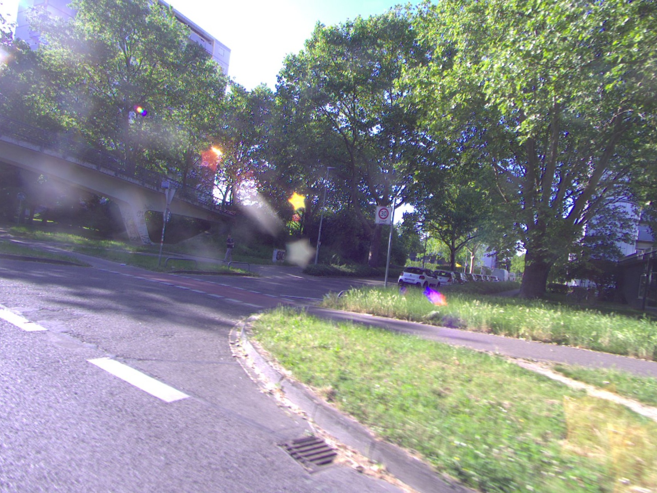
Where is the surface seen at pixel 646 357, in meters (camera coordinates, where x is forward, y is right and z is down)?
(7.49, 6.15, 2.06)

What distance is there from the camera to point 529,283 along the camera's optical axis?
20461 millimetres

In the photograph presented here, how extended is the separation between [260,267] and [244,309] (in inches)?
675

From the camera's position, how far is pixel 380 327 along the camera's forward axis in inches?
315

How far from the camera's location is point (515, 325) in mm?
9000

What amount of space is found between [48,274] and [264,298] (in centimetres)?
557

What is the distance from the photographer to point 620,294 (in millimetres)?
33680

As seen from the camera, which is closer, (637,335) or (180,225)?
(637,335)

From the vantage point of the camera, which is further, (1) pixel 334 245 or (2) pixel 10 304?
(1) pixel 334 245

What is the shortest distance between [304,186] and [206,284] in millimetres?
24252

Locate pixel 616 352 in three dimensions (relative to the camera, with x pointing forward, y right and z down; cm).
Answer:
(777, 574, 203)

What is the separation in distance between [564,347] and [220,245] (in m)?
27.8

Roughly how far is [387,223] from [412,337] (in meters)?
6.99

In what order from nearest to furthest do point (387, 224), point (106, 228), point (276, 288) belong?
point (387, 224) < point (276, 288) < point (106, 228)

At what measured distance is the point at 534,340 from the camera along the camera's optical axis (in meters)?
8.53

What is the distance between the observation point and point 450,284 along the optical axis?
93.6 ft

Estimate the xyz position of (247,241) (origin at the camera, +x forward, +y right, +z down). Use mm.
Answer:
(36515, -7153, -405)

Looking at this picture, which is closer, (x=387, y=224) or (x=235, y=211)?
(x=387, y=224)

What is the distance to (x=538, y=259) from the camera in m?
20.3

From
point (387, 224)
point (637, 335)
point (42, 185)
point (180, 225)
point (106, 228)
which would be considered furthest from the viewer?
point (42, 185)

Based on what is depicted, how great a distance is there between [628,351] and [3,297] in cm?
1170

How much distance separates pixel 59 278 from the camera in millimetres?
10462

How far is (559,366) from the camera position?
634 centimetres
